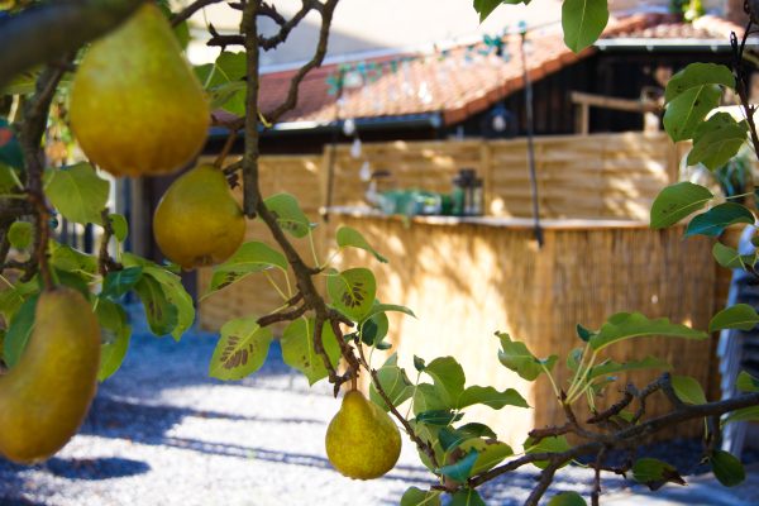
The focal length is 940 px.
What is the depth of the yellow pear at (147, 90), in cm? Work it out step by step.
Edge pixels: (103, 36), (171, 173)
True size ≈ 8.3 cm
Size in the image = sqrt((171 - 103)^2 + (173 - 36)^2) = 153 px
Distance = focal length * true size / size in the image = 940 * 8.3 / 153 = 51.0 cm
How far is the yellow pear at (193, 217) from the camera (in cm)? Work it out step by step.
Edge pixels: (181, 175), (223, 262)
True size ≈ 7.1 cm
Size in the image = sqrt((223 - 181)^2 + (262 - 175)^2) = 97 px
Distance = focal length * true size / size in the image = 940 * 7.1 / 97 = 68.8 cm
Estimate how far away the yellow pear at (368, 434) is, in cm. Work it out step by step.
Edge pixels: (357, 389), (357, 479)
True size ≈ 9.0 cm
Size in the image = 479 - 389 = 90 px
Distance = focal length * true size / size in the image = 940 * 9.0 / 90 = 94.0 cm
